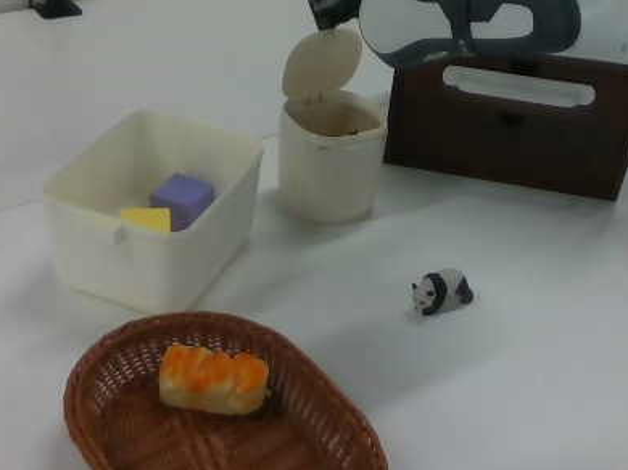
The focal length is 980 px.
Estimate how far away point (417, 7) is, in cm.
91.5
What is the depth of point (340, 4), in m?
1.155
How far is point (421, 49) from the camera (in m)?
0.933
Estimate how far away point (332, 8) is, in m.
1.219
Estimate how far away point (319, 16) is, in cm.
117.0
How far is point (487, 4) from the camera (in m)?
0.856
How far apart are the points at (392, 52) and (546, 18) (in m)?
0.183
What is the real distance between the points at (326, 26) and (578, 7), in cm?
49.6
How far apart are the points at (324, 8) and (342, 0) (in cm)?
3.0
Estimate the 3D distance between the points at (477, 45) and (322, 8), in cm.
32.8
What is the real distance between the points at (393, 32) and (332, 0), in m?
0.239
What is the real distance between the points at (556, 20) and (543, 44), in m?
0.025
